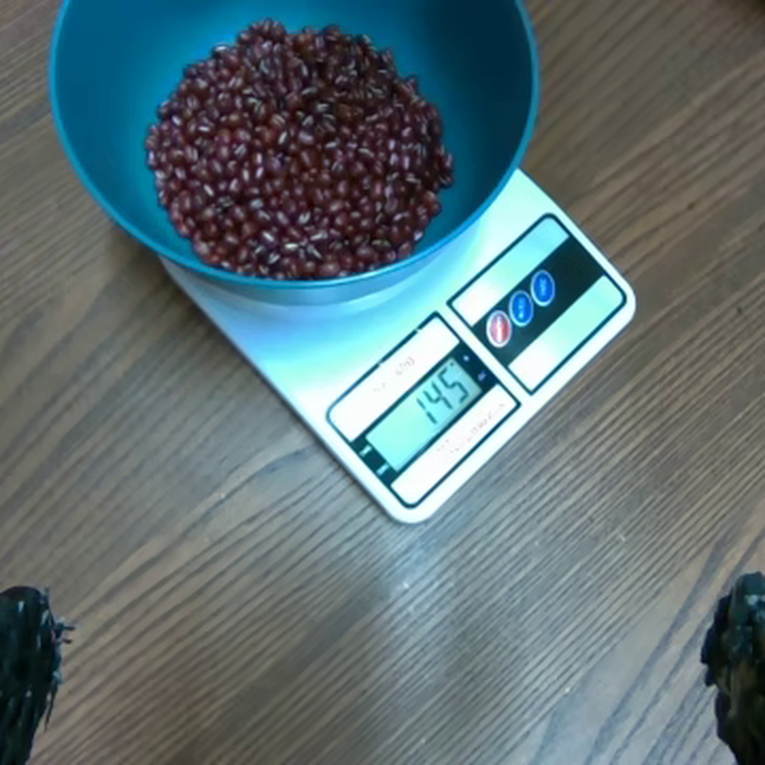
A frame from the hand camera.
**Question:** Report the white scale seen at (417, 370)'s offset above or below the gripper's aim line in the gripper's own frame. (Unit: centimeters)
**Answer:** down by 5.3 centimetres

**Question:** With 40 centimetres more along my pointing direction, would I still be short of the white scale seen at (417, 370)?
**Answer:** no

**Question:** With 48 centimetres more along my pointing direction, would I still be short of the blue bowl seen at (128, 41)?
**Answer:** no

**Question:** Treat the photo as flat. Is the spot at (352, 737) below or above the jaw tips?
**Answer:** below

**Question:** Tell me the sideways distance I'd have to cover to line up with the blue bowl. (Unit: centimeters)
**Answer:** left by 10.3 centimetres

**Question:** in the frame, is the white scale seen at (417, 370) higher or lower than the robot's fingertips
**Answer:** higher

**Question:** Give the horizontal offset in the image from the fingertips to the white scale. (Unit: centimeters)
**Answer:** right by 1.0 centimetres

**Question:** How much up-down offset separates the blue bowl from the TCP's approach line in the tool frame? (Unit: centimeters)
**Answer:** up by 7.5 centimetres

